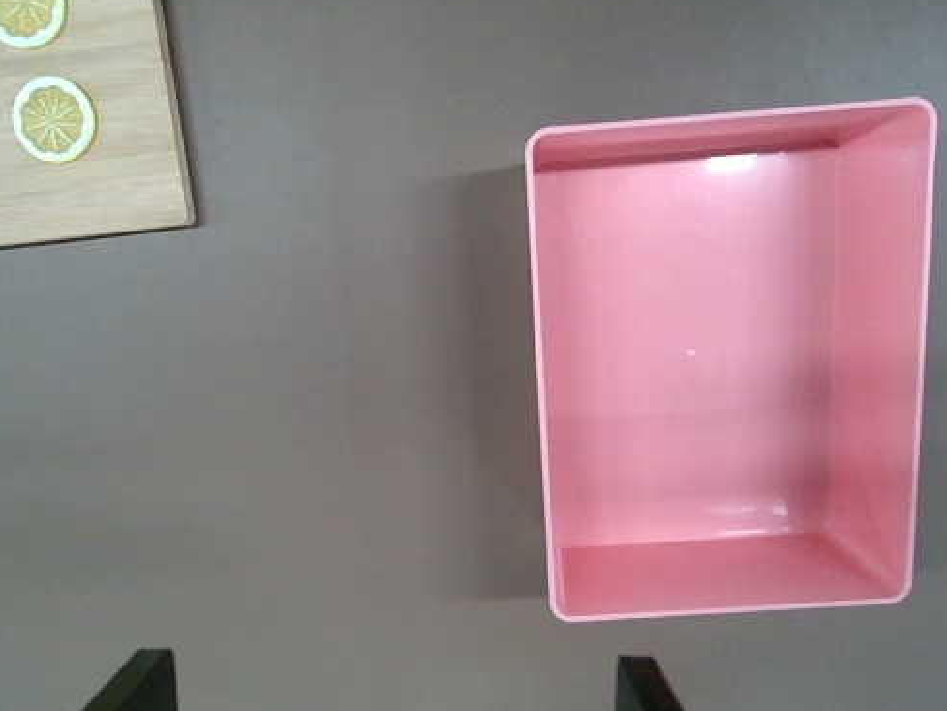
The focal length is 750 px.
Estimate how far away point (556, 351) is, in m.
0.572
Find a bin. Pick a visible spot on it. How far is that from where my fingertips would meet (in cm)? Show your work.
Where the fingertips would meet: at (402, 669), depth ≈ 16.4 cm
Bin: at (731, 599), depth ≈ 50.7 cm
Ahead = object depth − fingertip depth = 50.7 − 16.4 = 34.3 cm
Right of the fingertips ≈ 20.0 cm
Down from the fingertips ≈ 7.8 cm
Straight-line distance = √(ahead² + right² + down²) = √(34.3² + 20.0² + 7.8²) = 40.5 cm
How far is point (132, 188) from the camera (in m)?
0.547
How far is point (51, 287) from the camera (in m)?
0.573
